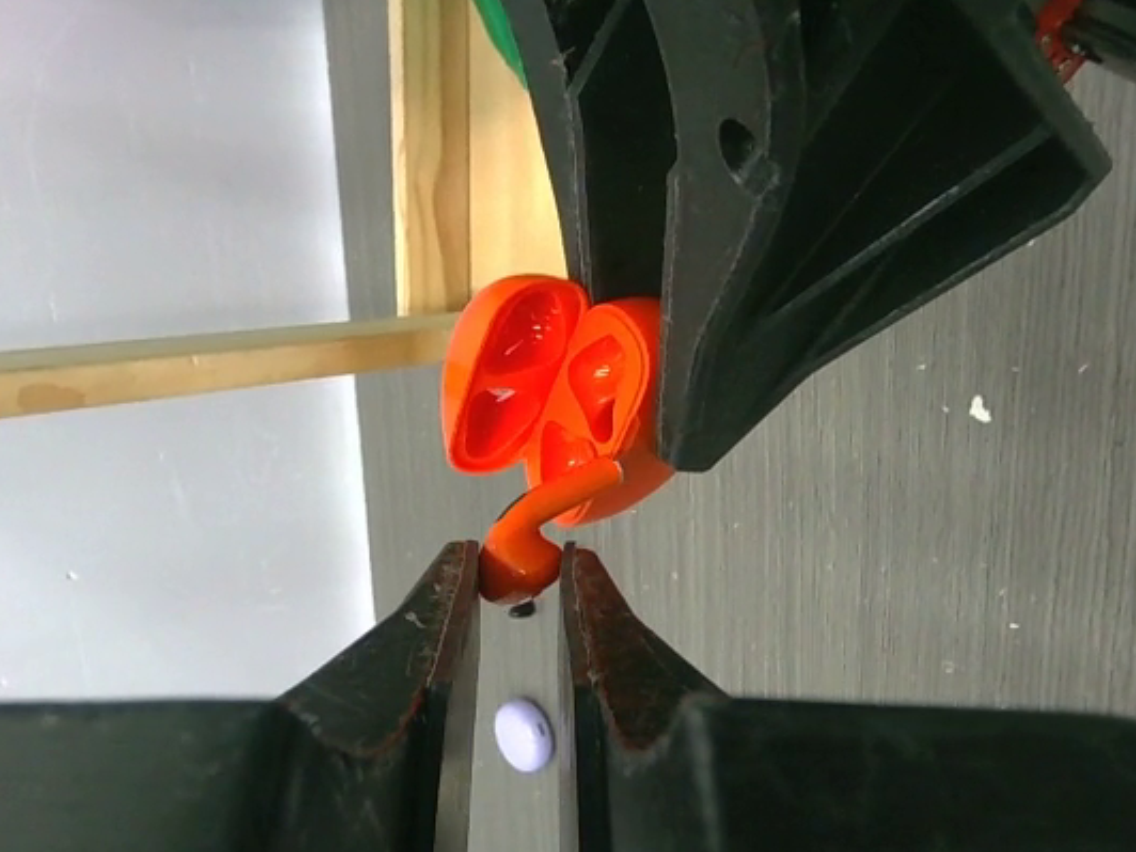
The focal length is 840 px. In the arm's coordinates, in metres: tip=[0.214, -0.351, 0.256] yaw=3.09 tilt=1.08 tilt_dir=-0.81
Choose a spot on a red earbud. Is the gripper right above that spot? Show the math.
Red earbud: pixel (526, 549)
Where the gripper would land: (628, 529)
Gap right in the image ~ 0.010 m (as if seen from straight overhead; perspective puts the point's pixel left of the landing spot)
Gap up in the image ~ 0.005 m (as if seen from straight overhead; perspective puts the point's pixel below the landing spot)
Image right, in the arm's axes = (cos(yaw), sin(yaw)) = (cos(3.09), sin(3.09)) = (-0.999, 0.052)
Image up, in the arm's axes = (-sin(yaw), cos(yaw)) = (-0.052, -0.999)
Move = gap right * image right + gap up * image up = 0.010 * (-0.999, 0.052) + 0.005 * (-0.052, -0.999) = (-0.010, -0.004) m
Goal = tip + move = (0.214, -0.351) + (-0.010, -0.004) = (0.204, -0.355) m
Length of the move = sqrt((-0.010)**2 + (-0.004)**2) = 0.011 m
Lined up (within 0.02 m)? 0.011 < 0.02, so yes
